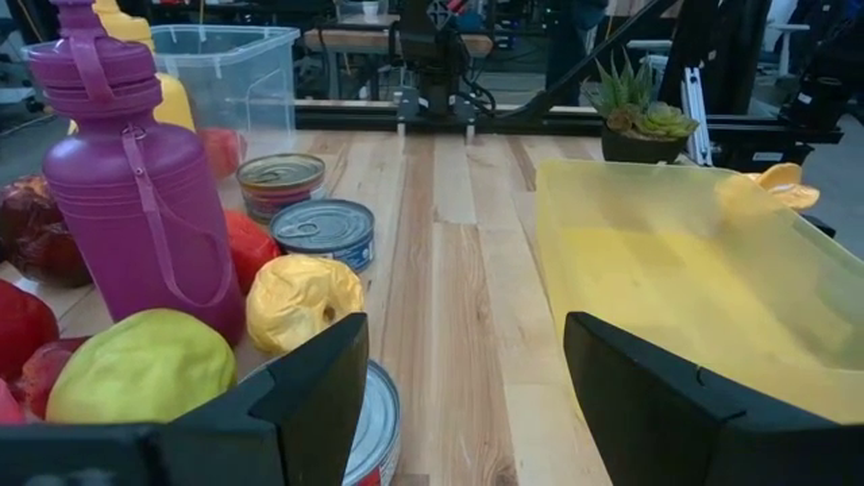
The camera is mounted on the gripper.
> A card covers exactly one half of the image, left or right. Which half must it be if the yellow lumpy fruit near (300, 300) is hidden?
left
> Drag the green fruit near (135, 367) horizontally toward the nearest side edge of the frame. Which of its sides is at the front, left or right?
left
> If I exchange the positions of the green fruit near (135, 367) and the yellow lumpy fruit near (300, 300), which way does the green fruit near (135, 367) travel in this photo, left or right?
right
